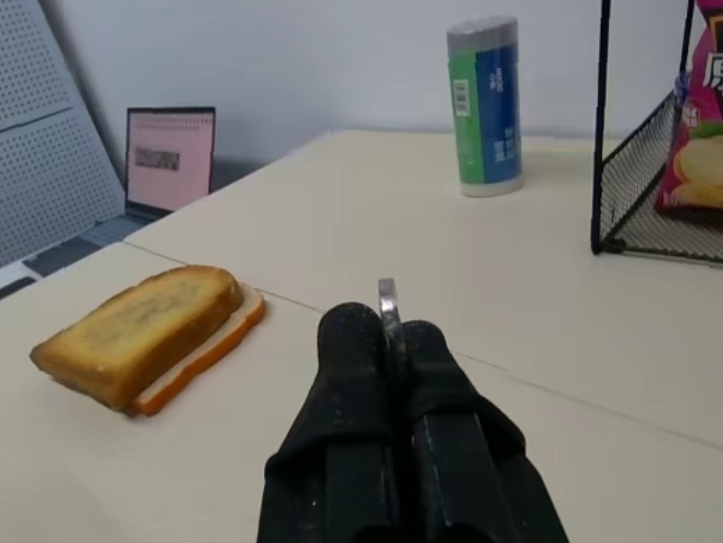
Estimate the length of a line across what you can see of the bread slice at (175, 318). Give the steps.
Physical span ≈ 14.2 cm
Opposite edges: (69, 387), (235, 280)
Apparent span = √((235 − 69)² + (387 − 280)²) = 197 px
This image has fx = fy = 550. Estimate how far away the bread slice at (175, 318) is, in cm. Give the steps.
Distance = focal length × physical span ÷ apparent span = 550 × 14.2 ÷ 197 = 39.6 cm
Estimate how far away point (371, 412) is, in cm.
6.9
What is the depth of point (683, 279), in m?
0.357
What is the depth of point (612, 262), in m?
0.389
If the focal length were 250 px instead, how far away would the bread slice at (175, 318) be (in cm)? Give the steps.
Distance = focal length × physical span ÷ apparent span = 250 × 14.2 ÷ 197 = 18.0 cm
